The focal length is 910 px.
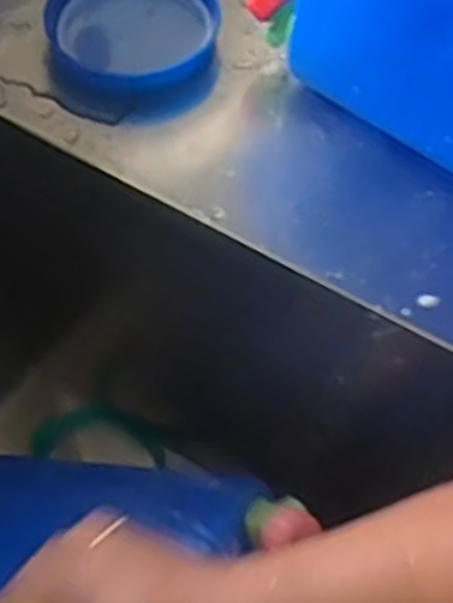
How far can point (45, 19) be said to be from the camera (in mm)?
634

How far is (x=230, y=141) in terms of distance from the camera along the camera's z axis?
0.600 meters

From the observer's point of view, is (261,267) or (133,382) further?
(133,382)

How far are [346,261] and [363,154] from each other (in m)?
0.088

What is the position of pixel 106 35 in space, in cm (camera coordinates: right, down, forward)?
(-8.7, -19.2, 64.8)

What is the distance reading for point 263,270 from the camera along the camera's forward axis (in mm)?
568

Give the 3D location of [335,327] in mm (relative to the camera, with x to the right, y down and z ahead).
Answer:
(67, 16, 571)

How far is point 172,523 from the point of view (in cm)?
59.6

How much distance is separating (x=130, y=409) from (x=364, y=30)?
19.83 inches

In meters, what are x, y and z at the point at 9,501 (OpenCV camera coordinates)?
(-0.157, 0.144, 0.654)

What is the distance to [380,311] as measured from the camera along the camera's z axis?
0.537 metres

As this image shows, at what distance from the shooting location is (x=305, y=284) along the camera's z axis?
553mm

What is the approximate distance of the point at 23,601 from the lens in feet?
1.578

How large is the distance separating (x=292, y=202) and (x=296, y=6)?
12.2 centimetres

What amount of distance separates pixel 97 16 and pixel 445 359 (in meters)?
0.342

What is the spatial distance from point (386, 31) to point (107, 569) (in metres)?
0.324

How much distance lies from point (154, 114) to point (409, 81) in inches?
6.98

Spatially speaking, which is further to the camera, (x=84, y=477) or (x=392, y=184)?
(x=84, y=477)

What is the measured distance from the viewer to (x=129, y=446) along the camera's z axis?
885 mm

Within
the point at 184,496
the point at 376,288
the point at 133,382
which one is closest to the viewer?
the point at 376,288

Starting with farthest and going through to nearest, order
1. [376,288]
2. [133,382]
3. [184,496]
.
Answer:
1. [133,382]
2. [184,496]
3. [376,288]

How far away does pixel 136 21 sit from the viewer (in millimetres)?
653

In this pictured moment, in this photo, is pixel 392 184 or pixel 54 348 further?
pixel 54 348
